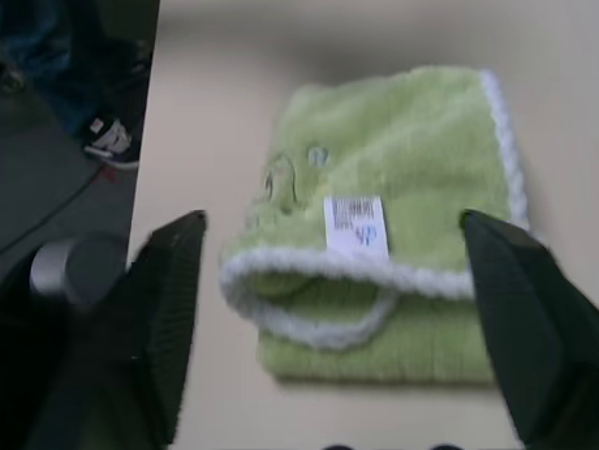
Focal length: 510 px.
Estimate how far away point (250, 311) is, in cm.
24.1
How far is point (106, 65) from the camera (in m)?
1.45
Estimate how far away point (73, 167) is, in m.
1.51
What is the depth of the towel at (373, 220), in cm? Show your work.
Real size ≈ 16.2 cm
Endpoints: (373, 78), (373, 380)
Size in pixels = 380 - 78 = 302 px
Depth = focal length * real size / size in pixels = 510 * 16.2 / 302 = 27.4 cm
